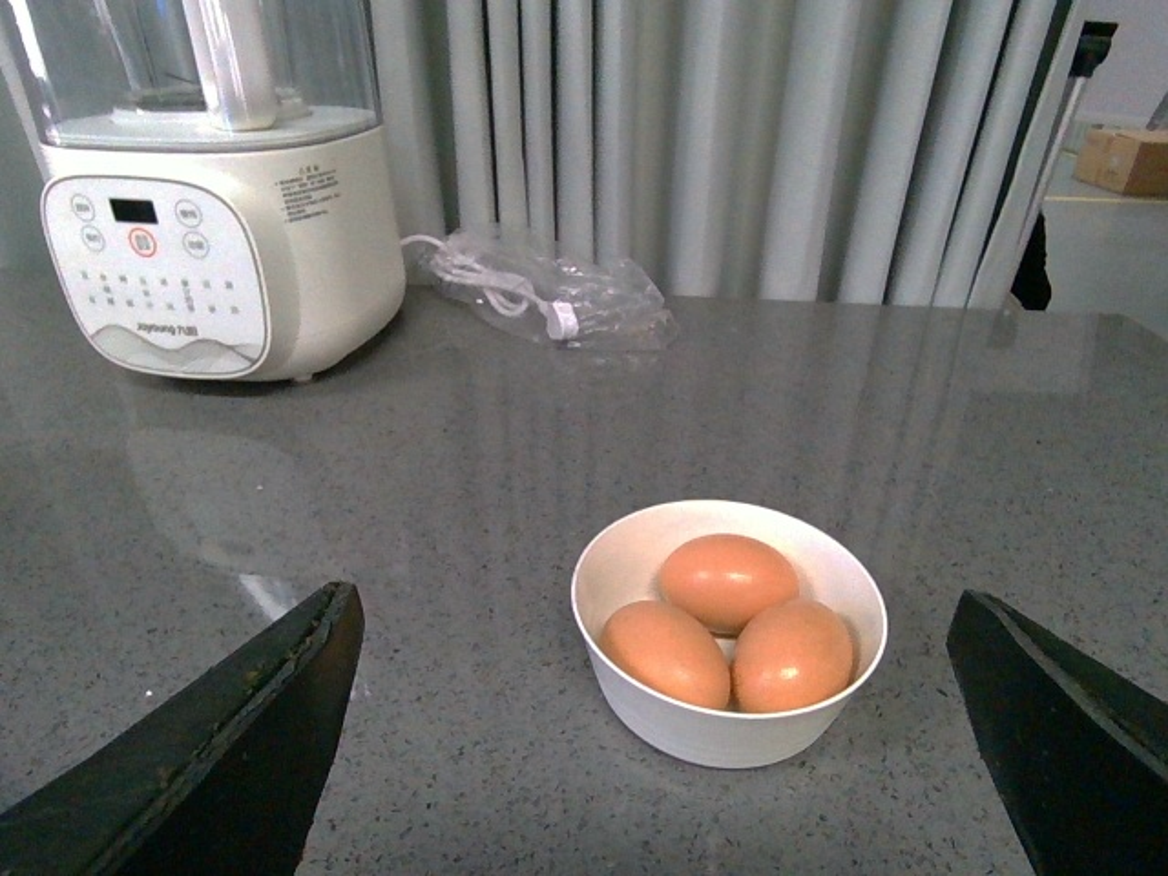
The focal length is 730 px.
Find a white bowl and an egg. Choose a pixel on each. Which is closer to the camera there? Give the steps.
White bowl: at (614, 575), depth ≈ 30.9 cm
Egg: at (650, 637), depth ≈ 26.5 cm
Compare the depths: 26.5 < 30.9
Closer: egg
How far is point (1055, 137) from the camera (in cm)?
63.8
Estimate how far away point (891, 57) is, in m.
0.602
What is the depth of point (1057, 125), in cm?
63.4
